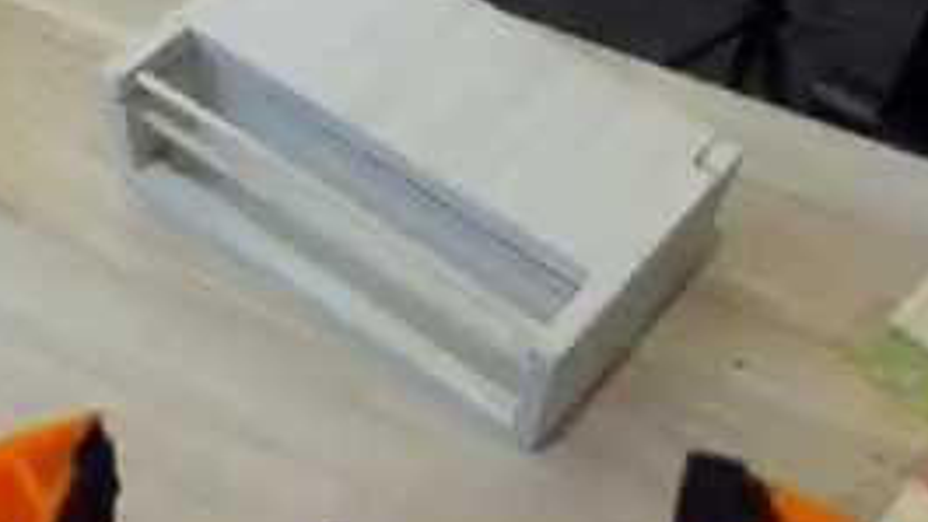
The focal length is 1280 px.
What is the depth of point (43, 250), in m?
0.452
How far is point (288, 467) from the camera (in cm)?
40.9
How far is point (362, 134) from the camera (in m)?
0.414
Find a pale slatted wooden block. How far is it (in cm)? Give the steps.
Position in the image: (421, 166)
Edges: (318, 307), (506, 16)
Span in the image = √((506 - 318)² + (307 - 16)²) = 346 px
Physical span ≈ 12.0 cm
Depth = focal length × physical span / span in the image = 1280 × 12.0 / 346 = 44.4 cm
